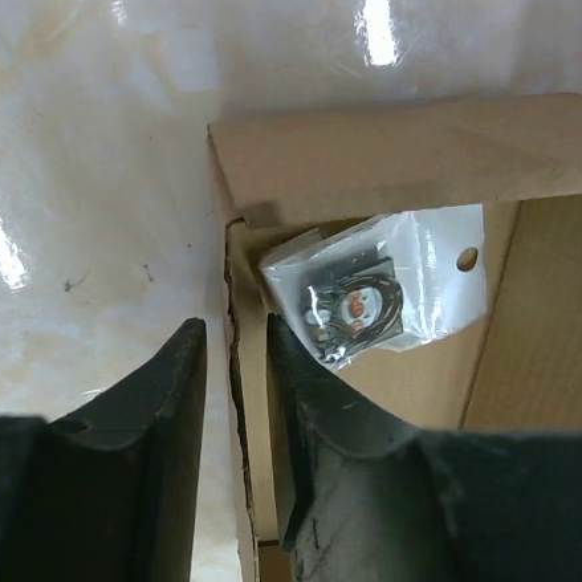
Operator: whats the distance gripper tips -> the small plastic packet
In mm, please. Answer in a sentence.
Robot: From the fingertips, the distance to the small plastic packet comes to 48 millimeters.
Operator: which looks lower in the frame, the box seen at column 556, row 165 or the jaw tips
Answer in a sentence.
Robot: The jaw tips are lower in the frame.
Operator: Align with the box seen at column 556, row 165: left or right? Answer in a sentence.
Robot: To grasp the box, the jaws have to slide right.
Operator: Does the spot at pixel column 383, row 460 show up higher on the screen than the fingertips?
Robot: No.
